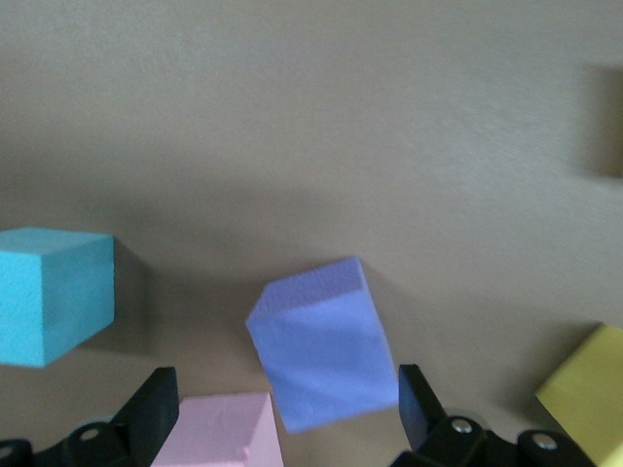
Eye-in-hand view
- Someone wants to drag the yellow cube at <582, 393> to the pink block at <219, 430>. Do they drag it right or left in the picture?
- Left
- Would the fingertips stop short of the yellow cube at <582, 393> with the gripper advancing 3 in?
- Nope
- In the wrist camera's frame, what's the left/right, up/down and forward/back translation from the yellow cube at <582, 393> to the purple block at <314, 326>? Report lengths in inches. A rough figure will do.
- 6 in to the left / 2 in up / 1 in back
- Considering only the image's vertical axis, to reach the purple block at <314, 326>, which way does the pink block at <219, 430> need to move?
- Up
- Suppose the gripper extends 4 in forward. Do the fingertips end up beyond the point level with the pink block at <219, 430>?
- Yep
